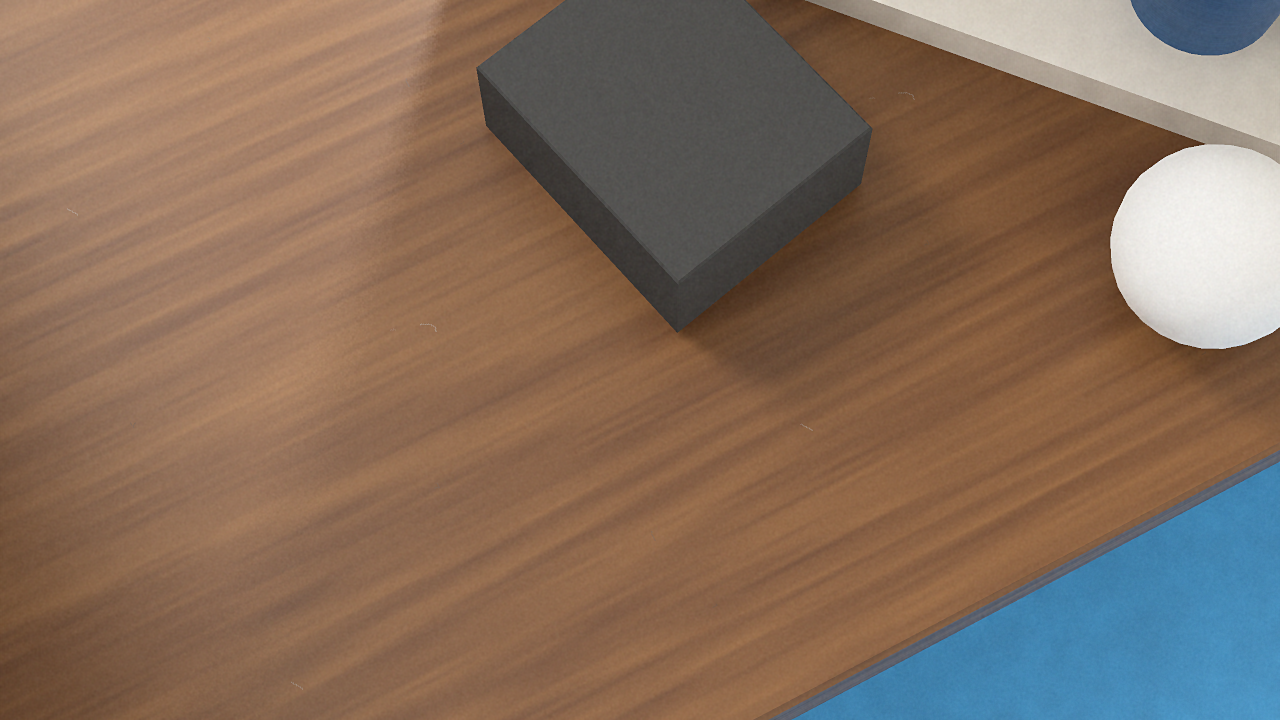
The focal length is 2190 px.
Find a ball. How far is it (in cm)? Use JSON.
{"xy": [1202, 246], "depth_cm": 68.5}
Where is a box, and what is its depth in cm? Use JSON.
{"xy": [674, 138], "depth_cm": 71.7}
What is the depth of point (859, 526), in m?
0.720
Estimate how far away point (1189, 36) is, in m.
0.747
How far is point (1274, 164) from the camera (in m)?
0.702
